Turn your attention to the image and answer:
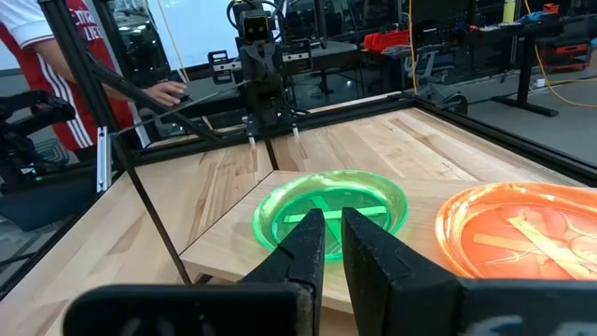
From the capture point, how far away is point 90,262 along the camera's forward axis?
15.72 inches

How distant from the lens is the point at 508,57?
3926mm

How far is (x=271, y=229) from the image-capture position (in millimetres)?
330

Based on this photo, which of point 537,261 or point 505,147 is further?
point 505,147

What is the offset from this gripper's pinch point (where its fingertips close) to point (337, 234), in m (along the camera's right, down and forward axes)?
(0.021, 0.048, 0.193)

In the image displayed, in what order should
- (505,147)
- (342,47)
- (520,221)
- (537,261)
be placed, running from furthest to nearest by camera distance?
(342,47) → (505,147) → (520,221) → (537,261)

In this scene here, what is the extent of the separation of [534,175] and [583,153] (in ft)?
7.821

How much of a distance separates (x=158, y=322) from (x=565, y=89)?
451.2 centimetres

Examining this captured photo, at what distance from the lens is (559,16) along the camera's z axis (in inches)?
100.62

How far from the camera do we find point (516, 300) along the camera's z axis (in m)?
0.035

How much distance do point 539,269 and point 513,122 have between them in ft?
10.430

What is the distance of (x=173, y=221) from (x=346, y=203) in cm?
27.7

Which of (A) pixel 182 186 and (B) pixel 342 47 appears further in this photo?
(B) pixel 342 47

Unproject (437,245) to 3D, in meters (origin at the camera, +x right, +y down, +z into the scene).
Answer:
(0.114, 0.067, 0.261)

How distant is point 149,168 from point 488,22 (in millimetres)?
2945

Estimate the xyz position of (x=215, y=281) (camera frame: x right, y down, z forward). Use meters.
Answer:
(-0.094, 0.119, 0.319)

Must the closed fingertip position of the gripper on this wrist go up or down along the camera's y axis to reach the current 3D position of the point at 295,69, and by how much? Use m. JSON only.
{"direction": "up", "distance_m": 0.208}

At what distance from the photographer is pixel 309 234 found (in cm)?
8.1

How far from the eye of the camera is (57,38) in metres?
0.591

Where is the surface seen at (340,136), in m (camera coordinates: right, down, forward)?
(0.077, -0.070, 0.672)

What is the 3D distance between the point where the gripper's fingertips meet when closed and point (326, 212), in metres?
0.235

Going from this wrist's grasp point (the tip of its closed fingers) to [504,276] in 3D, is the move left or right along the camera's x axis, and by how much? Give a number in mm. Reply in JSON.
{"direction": "right", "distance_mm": 133}

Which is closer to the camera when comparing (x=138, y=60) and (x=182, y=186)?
(x=182, y=186)

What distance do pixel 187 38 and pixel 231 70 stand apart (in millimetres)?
2847

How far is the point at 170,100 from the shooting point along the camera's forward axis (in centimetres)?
99.6

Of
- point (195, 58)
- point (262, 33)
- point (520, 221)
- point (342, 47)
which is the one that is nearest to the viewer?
point (520, 221)

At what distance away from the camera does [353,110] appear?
79.0 centimetres
